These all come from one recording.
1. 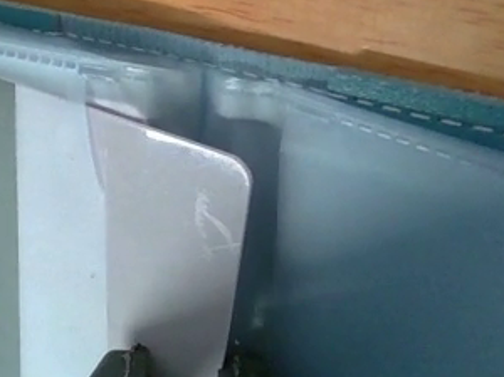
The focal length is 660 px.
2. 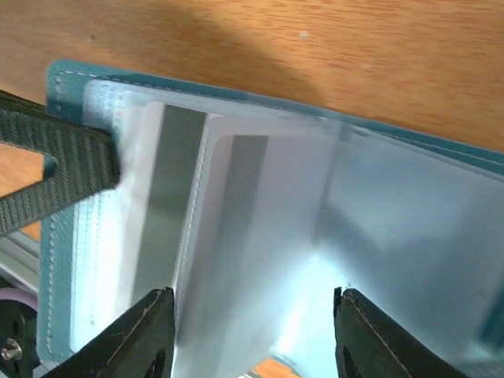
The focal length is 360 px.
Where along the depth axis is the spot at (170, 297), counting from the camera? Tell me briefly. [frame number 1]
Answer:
That's 0.086 m.
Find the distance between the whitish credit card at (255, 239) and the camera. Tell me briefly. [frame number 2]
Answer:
Close to 0.101 m.
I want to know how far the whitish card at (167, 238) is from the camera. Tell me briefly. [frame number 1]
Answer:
0.083 m from the camera.
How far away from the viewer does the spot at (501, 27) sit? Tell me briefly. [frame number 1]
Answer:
Around 0.065 m.
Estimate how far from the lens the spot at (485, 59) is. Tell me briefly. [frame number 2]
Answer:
It's about 0.095 m away.
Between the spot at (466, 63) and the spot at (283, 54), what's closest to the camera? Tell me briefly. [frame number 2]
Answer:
Should be the spot at (466, 63).
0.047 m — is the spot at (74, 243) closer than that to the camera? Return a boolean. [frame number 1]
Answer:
False
